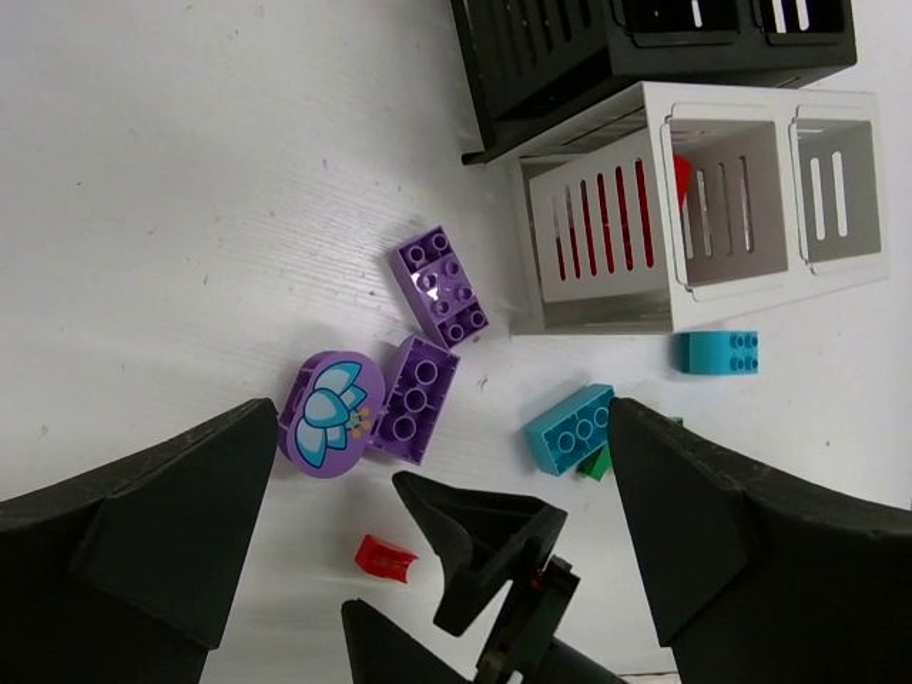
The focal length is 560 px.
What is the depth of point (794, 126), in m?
0.28
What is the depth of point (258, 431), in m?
0.14
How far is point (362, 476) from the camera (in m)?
0.31
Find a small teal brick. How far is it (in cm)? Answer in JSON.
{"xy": [567, 433], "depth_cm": 35.0}
